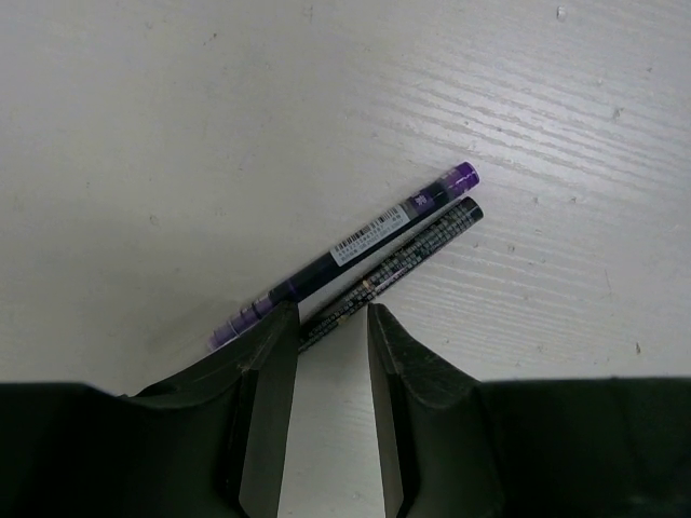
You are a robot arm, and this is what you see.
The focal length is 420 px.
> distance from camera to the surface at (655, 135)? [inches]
6.1in.
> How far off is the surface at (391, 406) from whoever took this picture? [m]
0.078m.
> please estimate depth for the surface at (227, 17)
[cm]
14.6cm.
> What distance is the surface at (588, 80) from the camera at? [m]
0.151m.
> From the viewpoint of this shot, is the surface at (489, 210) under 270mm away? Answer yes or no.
Yes.
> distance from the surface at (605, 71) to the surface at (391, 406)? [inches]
5.8in.
